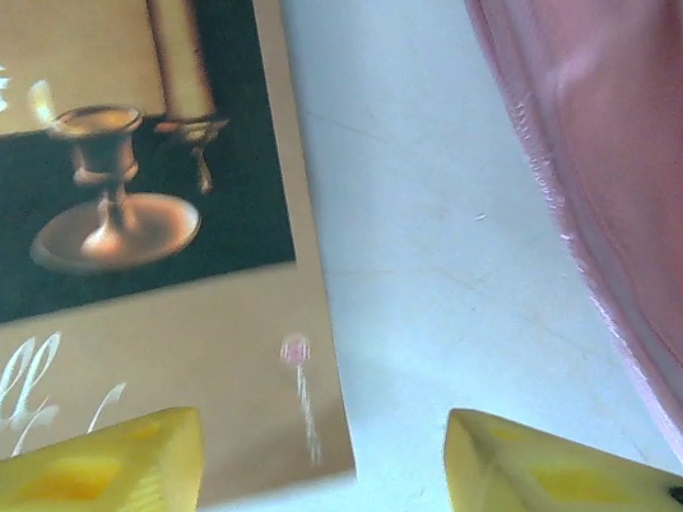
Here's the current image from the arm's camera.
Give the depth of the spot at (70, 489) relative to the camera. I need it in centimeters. around 6.8 centimeters
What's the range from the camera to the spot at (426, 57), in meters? around 0.140 meters
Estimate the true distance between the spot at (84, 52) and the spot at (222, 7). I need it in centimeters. around 3.6 centimeters
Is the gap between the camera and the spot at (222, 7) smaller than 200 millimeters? yes
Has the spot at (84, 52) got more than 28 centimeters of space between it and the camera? no
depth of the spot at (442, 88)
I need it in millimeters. around 139 millimeters
